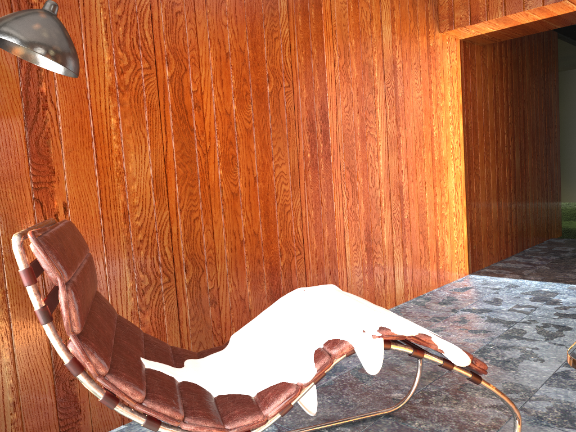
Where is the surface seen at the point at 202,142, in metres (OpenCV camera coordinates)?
(-0.39, -0.34, 2.27)

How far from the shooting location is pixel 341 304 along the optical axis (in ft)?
5.09

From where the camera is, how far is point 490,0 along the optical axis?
3.54m

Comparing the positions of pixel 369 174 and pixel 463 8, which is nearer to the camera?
pixel 369 174

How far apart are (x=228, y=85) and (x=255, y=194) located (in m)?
0.54

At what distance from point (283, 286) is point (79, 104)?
1.35 meters

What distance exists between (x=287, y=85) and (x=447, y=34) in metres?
1.86

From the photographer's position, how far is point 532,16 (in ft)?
11.6

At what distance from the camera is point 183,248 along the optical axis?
2209 mm

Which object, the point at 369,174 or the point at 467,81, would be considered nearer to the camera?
the point at 369,174

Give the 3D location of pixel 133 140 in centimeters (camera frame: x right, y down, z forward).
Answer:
(-63, -31, 203)

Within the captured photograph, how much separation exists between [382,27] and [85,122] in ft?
7.07

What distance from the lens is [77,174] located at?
187 cm

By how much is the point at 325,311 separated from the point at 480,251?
10.9 ft

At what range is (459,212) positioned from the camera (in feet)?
13.5

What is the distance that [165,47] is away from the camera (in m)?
2.13

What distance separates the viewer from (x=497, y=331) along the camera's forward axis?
281cm

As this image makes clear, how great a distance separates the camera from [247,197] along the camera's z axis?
2.47 meters

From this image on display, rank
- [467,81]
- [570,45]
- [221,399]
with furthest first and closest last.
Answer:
[570,45] > [467,81] > [221,399]

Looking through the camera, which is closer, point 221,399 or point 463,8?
point 221,399

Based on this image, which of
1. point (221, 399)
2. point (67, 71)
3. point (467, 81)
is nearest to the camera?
point (221, 399)

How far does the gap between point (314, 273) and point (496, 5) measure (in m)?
2.34

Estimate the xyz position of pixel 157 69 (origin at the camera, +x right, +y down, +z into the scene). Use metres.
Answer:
(-0.55, -0.62, 2.11)
